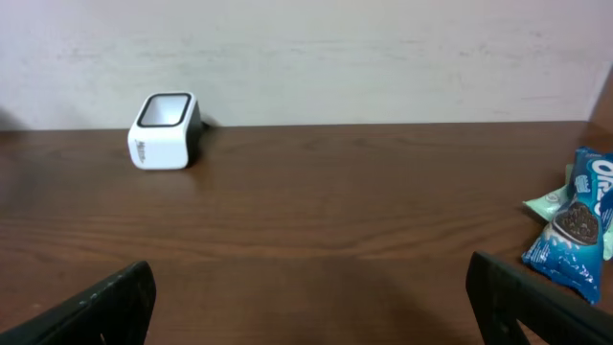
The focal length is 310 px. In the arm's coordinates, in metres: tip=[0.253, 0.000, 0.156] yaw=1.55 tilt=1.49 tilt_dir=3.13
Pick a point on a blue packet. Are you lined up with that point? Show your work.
Blue packet: at (562, 255)
Spot straight below the gripper: below the image
Gap right in the image ≈ 0.229 m
Gap up in the image ≈ 0.144 m
Image right, in the arm's axes = (cos(yaw), sin(yaw)) = (cos(1.55), sin(1.55)) = (0.021, 1.000)
Image up, in the arm's axes = (-sin(yaw), cos(yaw)) = (-1.000, 0.021)
Move = gap right × image right + gap up × image up = 0.229 × (0.021, 1.000) + 0.144 × (-1.000, 0.021) = (-0.139, 0.232) m
Goal = tip + move = (0.253, 0.000) + (-0.139, 0.232) = (0.114, 0.232) m
Distance to move = √((-0.139)² + 0.232²) = 0.270 m
Lined up (within 0.02 m)? 0.270 ≥ 0.02, so no
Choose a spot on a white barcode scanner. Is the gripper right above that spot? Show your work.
White barcode scanner: at (165, 133)
Spot straight below the gripper: below the image
Gap right in the image ≈ -0.209 m
Gap up in the image ≈ 0.354 m
Image right, in the arm's axes = (cos(yaw), sin(yaw)) = (cos(1.55), sin(1.55)) = (0.021, 1.000)
Image up, in the arm's axes = (-sin(yaw), cos(yaw)) = (-1.000, 0.021)
Move = gap right × image right + gap up × image up = -0.209 × (0.021, 1.000) + 0.354 × (-1.000, 0.021) = (-0.358, -0.202) m
Goal = tip + move = (0.253, 0.000) + (-0.358, -0.202) = (-0.105, -0.202) m
Distance to move = √((-0.358)² + (-0.202)²) = 0.411 m
Lined up (within 0.02 m)? 0.411 ≥ 0.02, so no
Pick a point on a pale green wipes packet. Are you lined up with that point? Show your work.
Pale green wipes packet: at (546, 205)
Spot straight below the gripper: below the image
Gap right in the image ≈ 0.264 m
Gap up in the image ≈ 0.219 m
Image right, in the arm's axes = (cos(yaw), sin(yaw)) = (cos(1.55), sin(1.55)) = (0.021, 1.000)
Image up, in the arm's axes = (-sin(yaw), cos(yaw)) = (-1.000, 0.021)
Move = gap right × image right + gap up × image up = 0.264 × (0.021, 1.000) + 0.219 × (-1.000, 0.021) = (-0.213, 0.269) m
Goal = tip + move = (0.253, 0.000) + (-0.213, 0.269) = (0.040, 0.269) m
Distance to move = √((-0.213)² + 0.269²) = 0.343 m
Lined up (within 0.02 m)? 0.343 ≥ 0.02, so no
